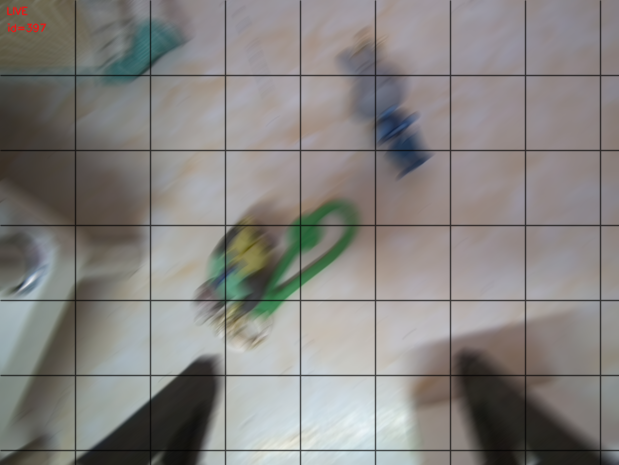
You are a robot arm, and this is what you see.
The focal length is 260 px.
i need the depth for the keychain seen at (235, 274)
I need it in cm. about 16.8 centimeters
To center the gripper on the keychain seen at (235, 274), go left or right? left
